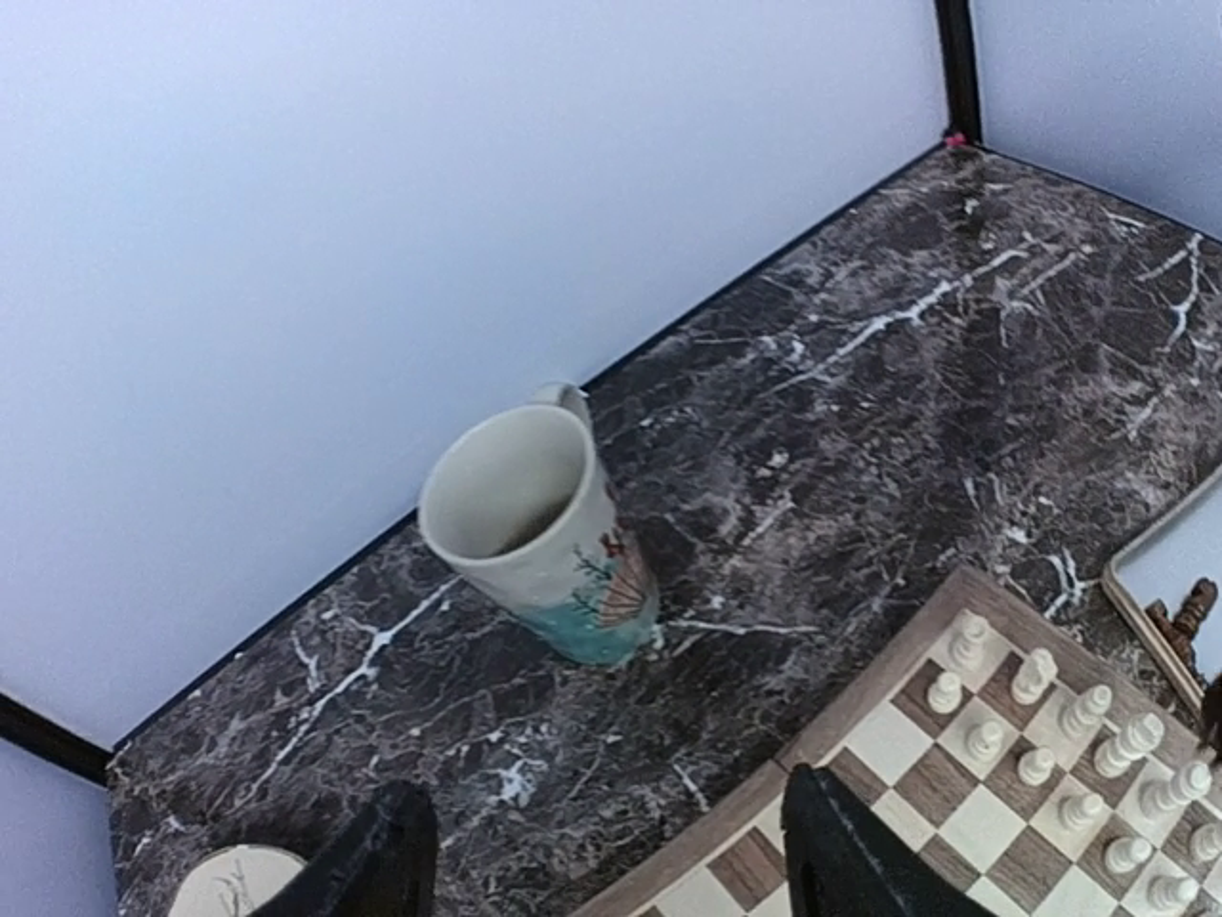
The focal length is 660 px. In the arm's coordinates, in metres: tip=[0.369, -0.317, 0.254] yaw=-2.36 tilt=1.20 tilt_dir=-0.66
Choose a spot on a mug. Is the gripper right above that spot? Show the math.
Mug: pixel (520, 514)
Where the gripper would land: (778, 902)
Gap right in the picture ≈ -0.105 m
Gap up in the picture ≈ 0.207 m
Picture right, in the arm's axes = (cos(yaw), sin(yaw)) = (cos(-2.36), sin(-2.36)) = (-0.710, -0.704)
Picture up, in the arm's axes = (-sin(yaw), cos(yaw)) = (0.704, -0.710)
Move = gap right × picture right + gap up × picture up = -0.105 × (-0.710, -0.704) + 0.207 × (0.704, -0.710) = (0.220, -0.073) m
Target = tip + move = (0.369, -0.317) + (0.220, -0.073) = (0.589, -0.390) m
Length of the move = √(0.220² + (-0.073)²) = 0.232 m
Lined up (within 0.02 m)? 0.232 ≥ 0.02, so no
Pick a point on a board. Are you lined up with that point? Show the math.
Board: pixel (986, 830)
Where the gripper would land: (778, 902)
Gap right in the picture ≈ 0.098 m
Gap up in the picture ≈ 0.010 m
Picture right, in the arm's axes = (cos(yaw), sin(yaw)) = (cos(-2.36), sin(-2.36)) = (-0.710, -0.704)
Picture up, in the arm's axes = (-sin(yaw), cos(yaw)) = (0.704, -0.710)
Move = gap right × picture right + gap up × picture up = 0.098 × (-0.710, -0.704) + 0.010 × (0.704, -0.710) = (-0.063, -0.076) m
Target = tip + move = (0.369, -0.317) + (-0.063, -0.076) = (0.306, -0.393) m
Length of the move = √((-0.063)² + (-0.076)²) = 0.099 m
Lined up (within 0.02 m)? 0.099 ≥ 0.02, so no
